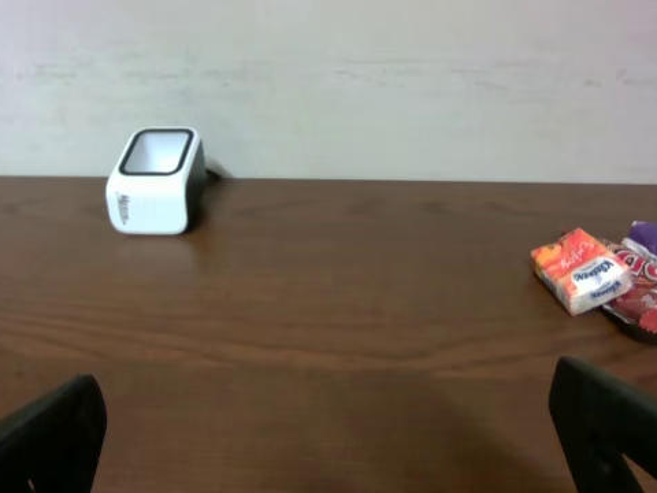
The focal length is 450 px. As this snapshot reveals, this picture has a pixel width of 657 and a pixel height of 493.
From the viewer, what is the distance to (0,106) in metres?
0.57

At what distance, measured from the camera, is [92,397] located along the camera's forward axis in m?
0.09

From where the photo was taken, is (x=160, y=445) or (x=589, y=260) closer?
(x=160, y=445)

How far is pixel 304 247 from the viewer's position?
0.47 m

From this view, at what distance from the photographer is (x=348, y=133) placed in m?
0.57

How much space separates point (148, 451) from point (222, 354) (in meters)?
0.09

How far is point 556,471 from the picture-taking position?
0.841ft

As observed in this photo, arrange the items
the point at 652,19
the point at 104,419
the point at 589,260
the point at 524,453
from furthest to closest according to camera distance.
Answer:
the point at 652,19 → the point at 589,260 → the point at 524,453 → the point at 104,419

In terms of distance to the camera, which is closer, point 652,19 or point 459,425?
point 459,425

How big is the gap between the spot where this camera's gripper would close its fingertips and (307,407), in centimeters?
21.2

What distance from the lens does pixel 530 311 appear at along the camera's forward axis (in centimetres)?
37.8

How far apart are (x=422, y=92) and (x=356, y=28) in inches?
4.34

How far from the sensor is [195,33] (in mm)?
507

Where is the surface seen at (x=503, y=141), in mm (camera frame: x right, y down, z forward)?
(225, -135, 578)

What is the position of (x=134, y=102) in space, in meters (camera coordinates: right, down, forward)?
(-0.247, -0.184, 0.556)

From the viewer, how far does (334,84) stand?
53.4 cm

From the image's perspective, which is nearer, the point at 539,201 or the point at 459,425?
the point at 459,425

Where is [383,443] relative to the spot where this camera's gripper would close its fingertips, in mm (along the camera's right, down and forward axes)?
(37, 85, 177)

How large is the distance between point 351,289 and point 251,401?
0.474 feet

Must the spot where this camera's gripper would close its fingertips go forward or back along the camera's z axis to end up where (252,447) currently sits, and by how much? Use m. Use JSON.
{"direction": "forward", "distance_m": 0.175}

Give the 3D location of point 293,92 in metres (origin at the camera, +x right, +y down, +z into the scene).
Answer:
(-0.043, -0.189, 0.542)

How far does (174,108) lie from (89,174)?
17.1cm

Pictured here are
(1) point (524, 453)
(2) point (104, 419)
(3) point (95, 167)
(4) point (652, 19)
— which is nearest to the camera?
(2) point (104, 419)

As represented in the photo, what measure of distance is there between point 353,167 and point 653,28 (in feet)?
1.22

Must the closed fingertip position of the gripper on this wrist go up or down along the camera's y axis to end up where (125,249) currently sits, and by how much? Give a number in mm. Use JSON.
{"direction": "up", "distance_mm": 31}

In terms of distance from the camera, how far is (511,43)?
512 millimetres

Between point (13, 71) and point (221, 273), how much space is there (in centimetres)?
40.2
